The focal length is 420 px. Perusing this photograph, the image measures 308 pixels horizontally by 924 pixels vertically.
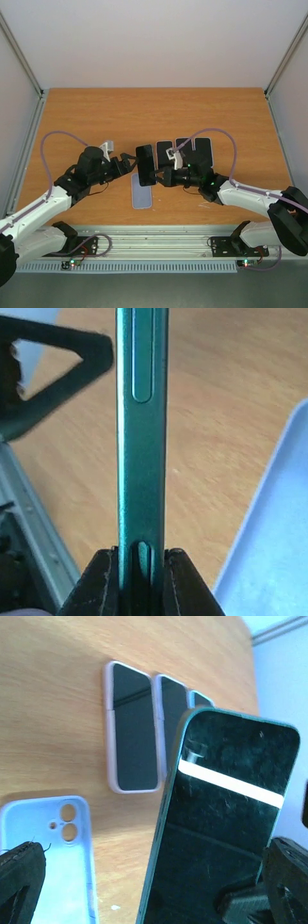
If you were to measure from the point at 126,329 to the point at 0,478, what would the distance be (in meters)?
0.54

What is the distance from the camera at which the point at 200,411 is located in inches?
11.65

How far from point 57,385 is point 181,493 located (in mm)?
136

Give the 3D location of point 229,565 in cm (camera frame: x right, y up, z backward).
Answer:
(4.2, -5.7, -24.2)

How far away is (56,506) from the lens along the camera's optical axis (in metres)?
0.43

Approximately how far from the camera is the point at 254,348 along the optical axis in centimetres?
27.0

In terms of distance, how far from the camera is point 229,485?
26.0cm

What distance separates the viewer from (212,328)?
30.5 centimetres

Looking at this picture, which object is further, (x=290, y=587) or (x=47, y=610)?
(x=47, y=610)

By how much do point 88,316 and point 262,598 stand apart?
0.38m

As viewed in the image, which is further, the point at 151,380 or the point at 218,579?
the point at 218,579

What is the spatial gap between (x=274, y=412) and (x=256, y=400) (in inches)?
0.69

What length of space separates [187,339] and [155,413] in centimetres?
27.6

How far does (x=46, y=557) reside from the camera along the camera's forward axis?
1.348 feet

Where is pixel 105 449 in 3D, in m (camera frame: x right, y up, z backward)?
(-0.044, 0.012, -0.384)

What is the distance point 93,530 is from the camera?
1.208 feet

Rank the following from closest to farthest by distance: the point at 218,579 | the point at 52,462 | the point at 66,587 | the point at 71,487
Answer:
the point at 218,579
the point at 66,587
the point at 71,487
the point at 52,462

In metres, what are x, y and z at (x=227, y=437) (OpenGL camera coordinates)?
(0.047, 0.016, -0.270)

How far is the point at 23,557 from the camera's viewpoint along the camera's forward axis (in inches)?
17.15

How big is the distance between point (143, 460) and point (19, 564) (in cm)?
39.7

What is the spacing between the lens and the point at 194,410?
11.85 inches

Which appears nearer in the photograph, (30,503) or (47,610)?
(47,610)

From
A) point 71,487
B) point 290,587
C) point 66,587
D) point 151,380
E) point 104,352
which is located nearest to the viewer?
point 151,380
